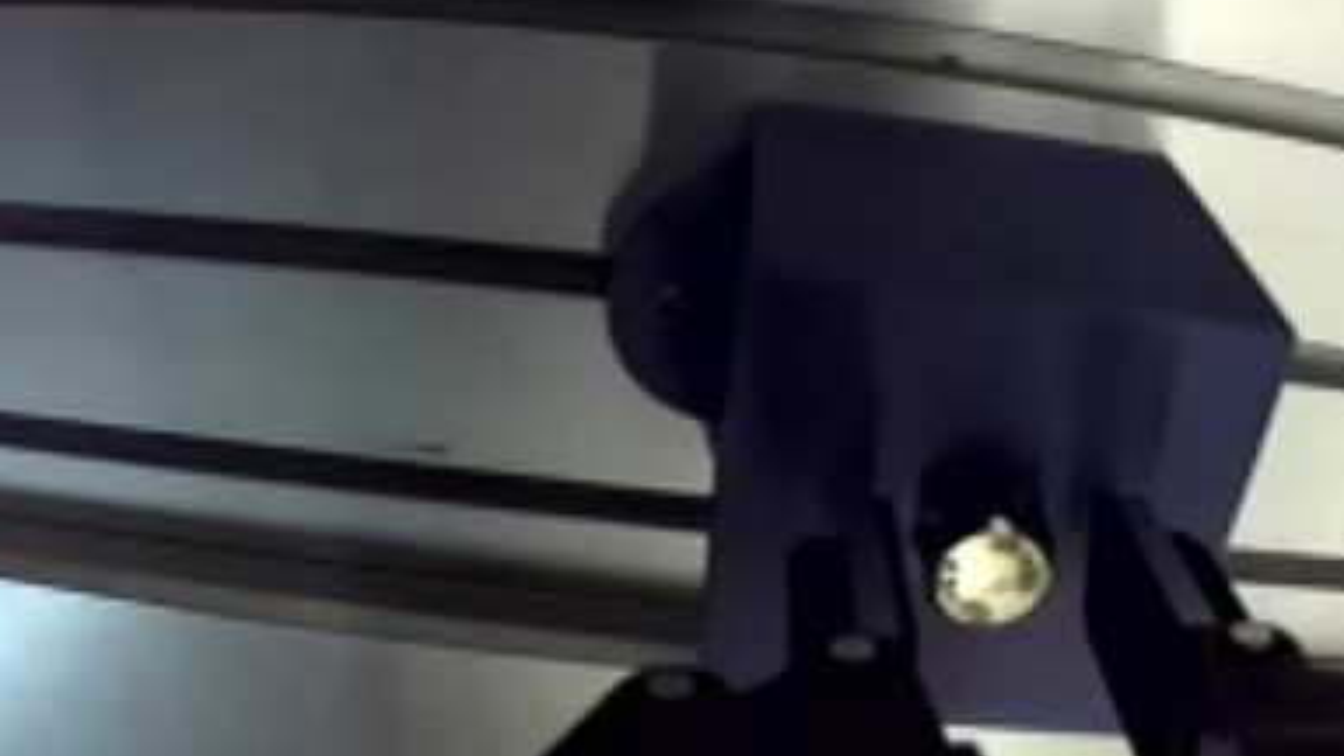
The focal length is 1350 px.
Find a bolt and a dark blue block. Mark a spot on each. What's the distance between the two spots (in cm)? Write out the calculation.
Bolt: at (992, 572), depth: about 17.4 cm
Dark blue block: at (999, 327), depth: about 16.9 cm
Offset across the image: about 3.2 cm
Depth offset = 17.4 - 16.9 = 0.5 cm
Total distance = sqrt(offset across the image^2 + depth offset^2) = sqrt(3.2^2 + 0.5^2) = 3.2 cm
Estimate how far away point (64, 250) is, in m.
0.240
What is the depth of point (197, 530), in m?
0.275
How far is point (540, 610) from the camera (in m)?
0.280
